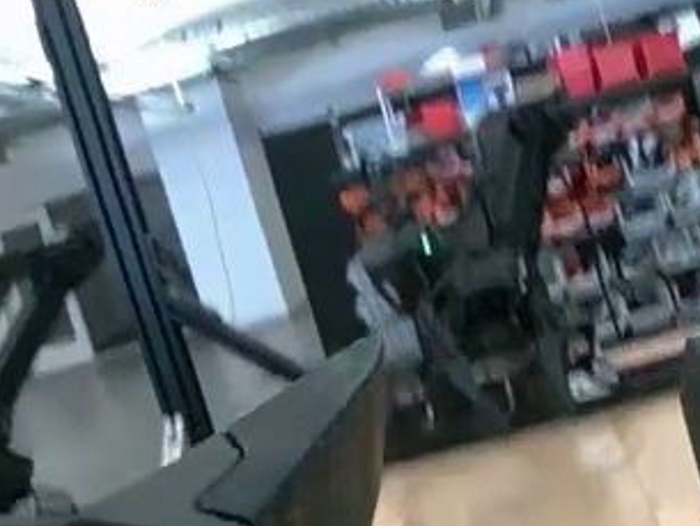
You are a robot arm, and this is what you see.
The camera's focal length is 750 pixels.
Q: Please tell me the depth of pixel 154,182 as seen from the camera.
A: 4.64 meters.
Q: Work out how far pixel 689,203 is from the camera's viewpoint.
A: 2.21 meters.
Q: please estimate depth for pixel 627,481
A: 0.57 meters.
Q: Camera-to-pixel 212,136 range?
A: 4.56 meters.
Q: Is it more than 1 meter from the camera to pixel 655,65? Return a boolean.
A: True
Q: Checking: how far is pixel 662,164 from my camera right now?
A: 2.24 meters.
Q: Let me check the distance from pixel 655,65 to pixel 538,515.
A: 2.01 meters.
